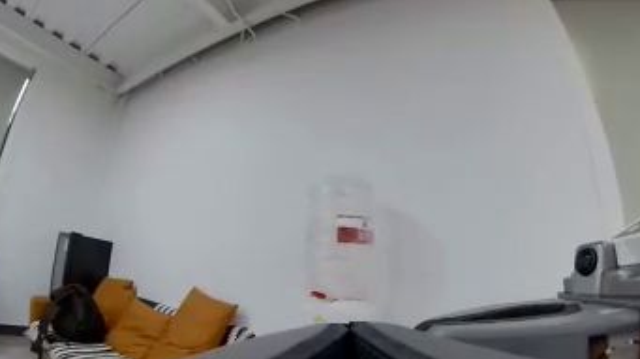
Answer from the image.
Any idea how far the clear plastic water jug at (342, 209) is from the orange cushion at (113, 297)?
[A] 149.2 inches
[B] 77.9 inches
[B]
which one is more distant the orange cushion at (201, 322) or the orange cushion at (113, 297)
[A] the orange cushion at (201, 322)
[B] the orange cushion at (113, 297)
[B]
